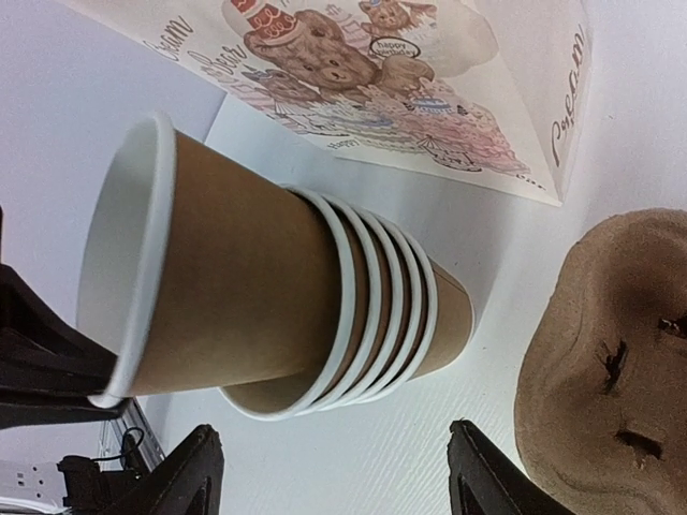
**Question:** Let me check the distance from the bear-printed paper bag near [377, 74] to the point at [536, 47]. Reply in plain English.
**Answer:** Measured in 3D, the distance from the bear-printed paper bag near [377, 74] to the point at [536, 47] is 6.7 cm.

**Question:** Kindly provide the distance between the takeout coffee cup near [216, 268] and the moulded pulp carriers near [607, 354]. Reply in plain English.
**Answer:** The takeout coffee cup near [216, 268] and the moulded pulp carriers near [607, 354] sit about 13.3 cm from each other.

**Question:** Work out whether the takeout coffee cup near [216, 268] or the moulded pulp carriers near [607, 354] is the more distant one. Reply in plain English.
**Answer:** Given the takeout coffee cup near [216, 268] and the moulded pulp carriers near [607, 354], the farther one from the lens is the moulded pulp carriers.

**Question:** The bear-printed paper bag near [377, 74] or the point at [135, 132]: which one is farther away from the camera? Reply in plain English.
**Answer:** Of the bear-printed paper bag near [377, 74] and the point at [135, 132], the more remote from the camera is the bear-printed paper bag near [377, 74].

**Question:** Taking depth into account, what's the distance between the point at [61, 374] and the point at [135, 132]? Reply in plain English.
**Answer:** The distance of the point at [61, 374] from the point at [135, 132] is about 7.6 cm.

**Question:** Tell me: the point at [54, 369] or the point at [378, 413], which is nearer the camera? Reply in plain English.
**Answer:** Of the point at [54, 369] and the point at [378, 413], the one in front from the camera's view is the point at [54, 369].

